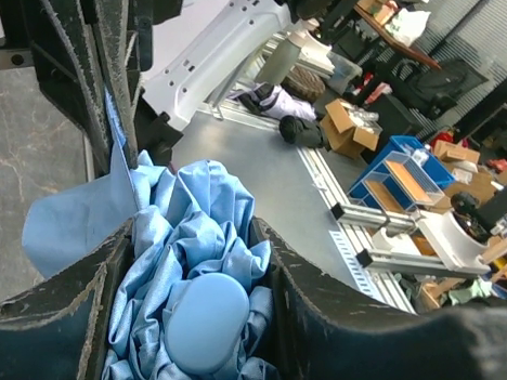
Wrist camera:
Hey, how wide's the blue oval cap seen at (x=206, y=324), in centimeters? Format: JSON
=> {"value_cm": 1.5}
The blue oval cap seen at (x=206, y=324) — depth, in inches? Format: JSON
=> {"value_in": 3.5}
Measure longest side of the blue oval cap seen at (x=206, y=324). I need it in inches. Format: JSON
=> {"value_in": 0.8}
